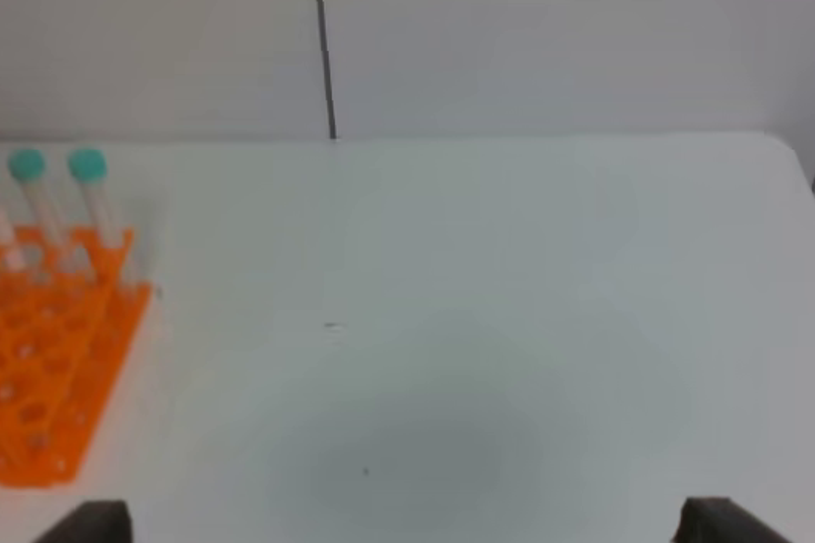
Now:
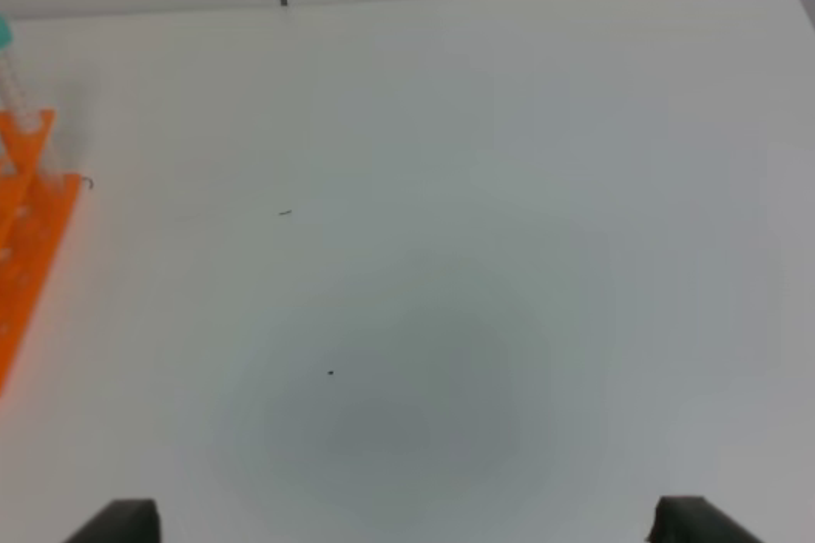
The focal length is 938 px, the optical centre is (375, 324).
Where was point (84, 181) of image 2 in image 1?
[153, 288]
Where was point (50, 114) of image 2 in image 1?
[130, 233]
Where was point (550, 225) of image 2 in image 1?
[565, 346]
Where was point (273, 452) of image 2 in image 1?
[313, 540]
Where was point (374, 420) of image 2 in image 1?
[403, 515]
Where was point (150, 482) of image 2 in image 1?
out of view
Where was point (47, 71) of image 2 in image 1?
[122, 189]
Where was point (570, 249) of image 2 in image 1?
[582, 368]
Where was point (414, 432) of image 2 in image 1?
[438, 528]
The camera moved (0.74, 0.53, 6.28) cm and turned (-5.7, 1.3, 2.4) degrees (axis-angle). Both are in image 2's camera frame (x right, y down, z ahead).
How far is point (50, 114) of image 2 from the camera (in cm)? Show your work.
Same point in image 1: (130, 233)
Lens distortion: small
Without the rotation = (130, 233) rotated by (5.7, -1.3, -2.4) degrees = (98, 148)
Disparity in x = 98 - 50 = 48 px
Pixels from centre = 98 - 375 = -277 px
Depth = (focal length * move right - pixels from centre * move ahead) / disparity = (938 * 0.74 - (-277) * 6.28) / 48 = (694.12 - (-1739.56)) / 48 = 2433.68 / 48 = 50.7 cm
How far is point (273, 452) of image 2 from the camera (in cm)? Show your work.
Same point in image 1: (313, 540)
Lens distortion: small
Without the rotation = (313, 540) rotated by (5.7, -1.3, -2.4) degrees = (300, 447)
Disparity in x = 300 - 273 = 27 px
Pixels from centre = 300 - 375 = -75 px
Depth = (focal length * move right - pixels from centre * move ahead) / disparity = (938 * 0.74 - (-75) * 6.28) / 27 = (694.12 - (-471)) / 27 = 1165.12 / 27 = 43.2 cm
